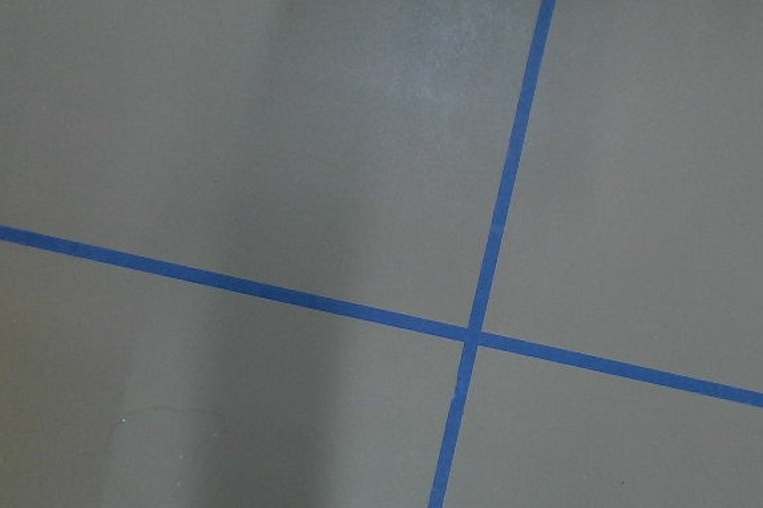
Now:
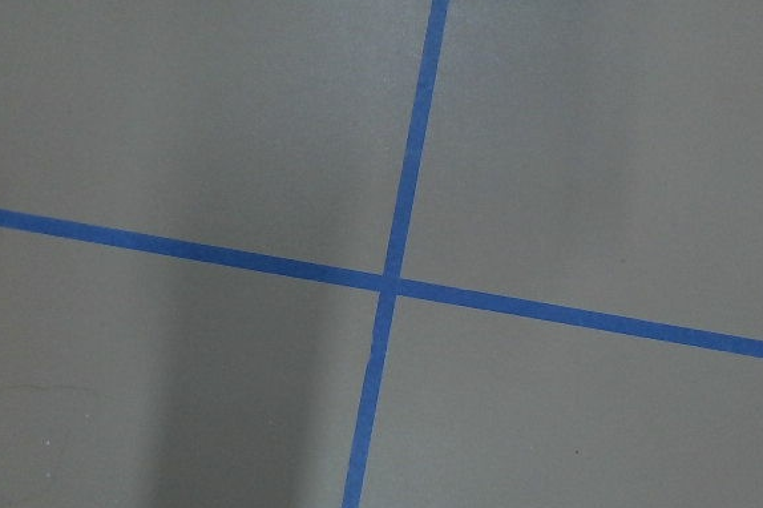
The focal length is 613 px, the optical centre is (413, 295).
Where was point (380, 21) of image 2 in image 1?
[474, 120]
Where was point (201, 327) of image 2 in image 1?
[315, 365]
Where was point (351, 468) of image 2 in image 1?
[434, 488]
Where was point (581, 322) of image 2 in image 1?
[628, 374]
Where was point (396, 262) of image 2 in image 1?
[479, 318]
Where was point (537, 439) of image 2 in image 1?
[589, 470]
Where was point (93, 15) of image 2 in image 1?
[239, 103]
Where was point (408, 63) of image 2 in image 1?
[495, 155]
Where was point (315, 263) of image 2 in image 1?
[412, 316]
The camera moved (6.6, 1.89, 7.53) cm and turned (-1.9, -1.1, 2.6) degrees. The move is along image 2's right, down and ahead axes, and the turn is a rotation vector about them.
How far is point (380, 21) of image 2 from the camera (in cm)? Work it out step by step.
In image 1: (474, 120)
Lens distortion: small
Without the rotation = (474, 120) rotated by (1.9, 1.1, -2.6) degrees = (478, 95)
Shift in x = 478 - 380 = 98 px
Pixels from centre = 478 - 413 = 65 px
Depth = (focal length · move right - pixels from centre · move ahead) / shift = (613 · 6.6 - 65 · 7.53) / 98 = (4045.8 - 489.45) / 98 = 3556.35 / 98 = 36.3 cm
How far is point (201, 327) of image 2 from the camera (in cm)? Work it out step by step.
In image 1: (315, 365)
Lens distortion: small
Without the rotation = (315, 365) rotated by (1.9, 1.1, -2.6) degrees = (330, 348)
Shift in x = 330 - 201 = 129 px
Pixels from centre = 330 - 413 = -83 px
Depth = (focal length · move right - pixels from centre · move ahead) / shift = (613 · 6.6 - (-83) · 7.53) / 129 = (4045.8 - (-624.99)) / 129 = 4670.79 / 129 = 36.2 cm
